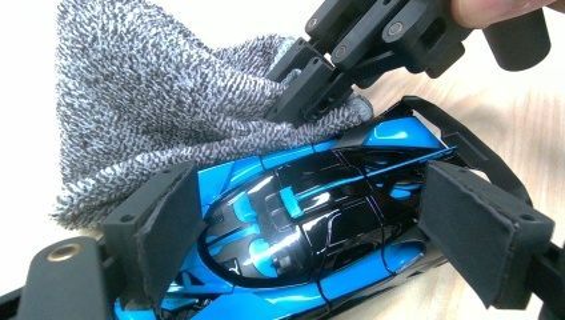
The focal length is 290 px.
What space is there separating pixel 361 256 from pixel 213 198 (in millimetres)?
56

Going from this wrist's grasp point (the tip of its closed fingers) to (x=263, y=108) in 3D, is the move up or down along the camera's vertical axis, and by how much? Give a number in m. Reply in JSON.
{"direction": "up", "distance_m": 0.030}

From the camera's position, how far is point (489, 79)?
0.214 meters

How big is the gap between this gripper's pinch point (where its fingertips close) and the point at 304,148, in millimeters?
18

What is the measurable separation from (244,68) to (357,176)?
3.33 inches

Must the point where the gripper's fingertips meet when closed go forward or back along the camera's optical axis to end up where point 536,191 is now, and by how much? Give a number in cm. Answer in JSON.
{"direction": "forward", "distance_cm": 3.7}

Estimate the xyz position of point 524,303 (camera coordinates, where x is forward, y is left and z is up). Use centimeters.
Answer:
(6.2, -5.2, -3.1)

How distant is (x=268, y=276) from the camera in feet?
0.298

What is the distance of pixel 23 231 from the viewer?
0.118 metres

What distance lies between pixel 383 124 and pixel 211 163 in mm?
77

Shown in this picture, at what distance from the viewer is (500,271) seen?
62 millimetres

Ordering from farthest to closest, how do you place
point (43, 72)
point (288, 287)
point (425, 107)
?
point (43, 72), point (425, 107), point (288, 287)

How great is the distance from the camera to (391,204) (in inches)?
3.99

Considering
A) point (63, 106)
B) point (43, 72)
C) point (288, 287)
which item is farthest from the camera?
point (43, 72)

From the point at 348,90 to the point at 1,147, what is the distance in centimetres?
16.9

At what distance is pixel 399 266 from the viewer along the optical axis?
9.6cm

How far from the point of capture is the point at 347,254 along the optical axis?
9.3 cm

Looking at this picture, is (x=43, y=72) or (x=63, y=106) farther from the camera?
(x=43, y=72)

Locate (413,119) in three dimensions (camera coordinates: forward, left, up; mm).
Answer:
(132, -60, 19)

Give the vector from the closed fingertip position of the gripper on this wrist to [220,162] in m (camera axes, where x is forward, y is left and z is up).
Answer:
(0.005, 0.035, 0.007)

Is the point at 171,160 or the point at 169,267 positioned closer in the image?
the point at 169,267

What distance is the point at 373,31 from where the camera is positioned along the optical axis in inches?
4.15

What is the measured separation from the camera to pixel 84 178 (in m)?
0.115

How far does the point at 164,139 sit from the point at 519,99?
232mm

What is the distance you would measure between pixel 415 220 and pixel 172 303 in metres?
0.084

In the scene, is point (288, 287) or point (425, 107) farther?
point (425, 107)

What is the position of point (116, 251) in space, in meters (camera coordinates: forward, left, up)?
(0.059, 0.034, -0.019)
